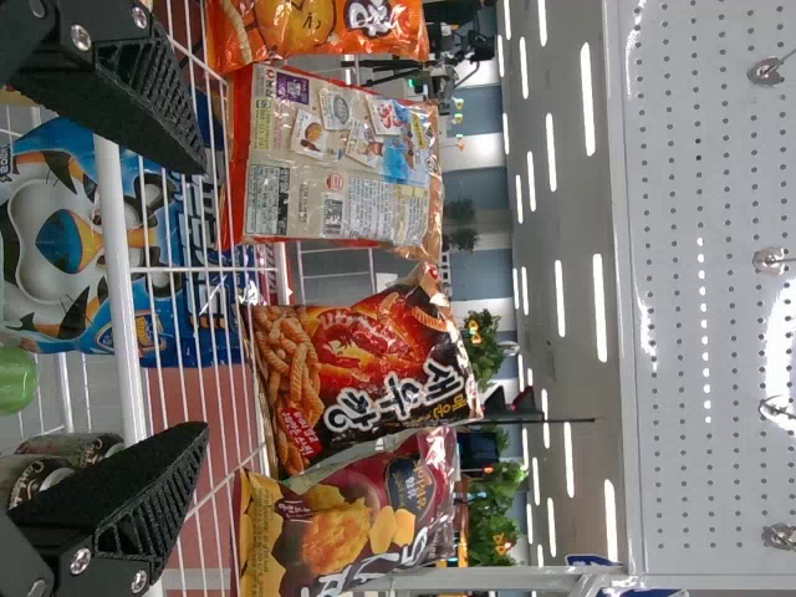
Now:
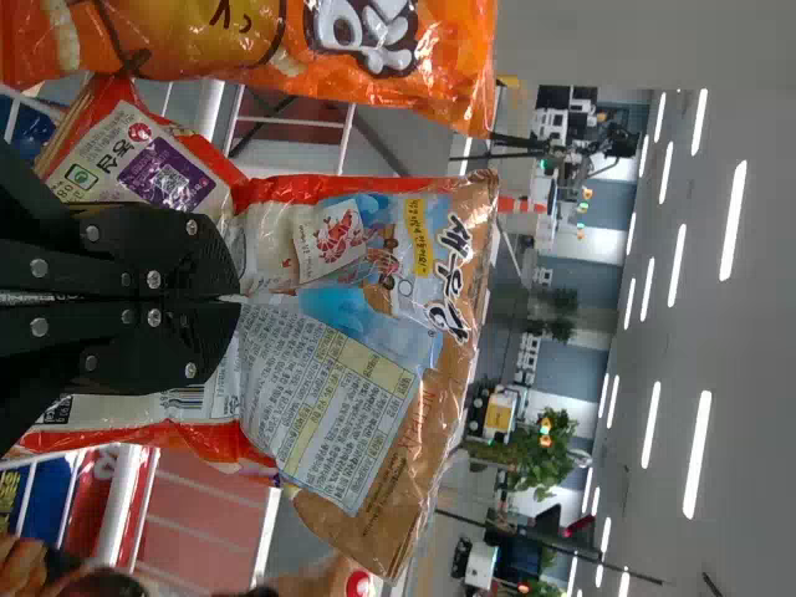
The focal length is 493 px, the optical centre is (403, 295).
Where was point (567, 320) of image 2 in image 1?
[468, 228]
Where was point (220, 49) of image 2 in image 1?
[307, 38]
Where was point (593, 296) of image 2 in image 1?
[486, 200]
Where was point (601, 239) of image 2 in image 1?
[481, 145]
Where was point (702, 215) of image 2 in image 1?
[562, 102]
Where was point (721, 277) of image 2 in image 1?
[589, 153]
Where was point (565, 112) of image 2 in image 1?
hidden
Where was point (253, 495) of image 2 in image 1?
[360, 271]
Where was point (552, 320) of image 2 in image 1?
[455, 232]
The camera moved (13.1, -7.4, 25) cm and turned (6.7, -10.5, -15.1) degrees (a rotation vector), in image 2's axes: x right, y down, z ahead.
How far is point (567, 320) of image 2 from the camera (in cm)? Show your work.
Match in image 1: (468, 228)
Lens distortion: small
Corrected for the turn = (468, 228) rotated by (-6.7, 10.5, 15.1) degrees = (570, 316)
Parallax in y = 316 - 320 = -4 px, too small to triangulate
Depth ≈ 814.3 cm
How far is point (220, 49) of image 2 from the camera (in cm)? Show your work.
Match in image 1: (307, 38)
Lens distortion: small
Corrected for the turn = (307, 38) rotated by (-6.7, 10.5, 15.1) degrees = (459, 105)
Parallax in x = 459 - 220 = 239 px
Pixels from centre = 459 - 403 = 56 px
Depth = (focal length * move right - pixels from centre * move ahead) / parallax = (493 * 13.1 - 56 * 25) / 239 = (6458.3 - 1400) / 239 = 5058.3 / 239 = 21.2 cm
